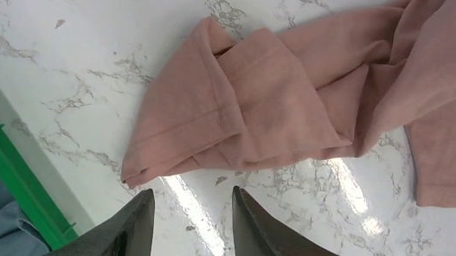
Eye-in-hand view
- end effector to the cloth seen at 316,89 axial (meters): 0.175
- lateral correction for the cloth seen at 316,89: right
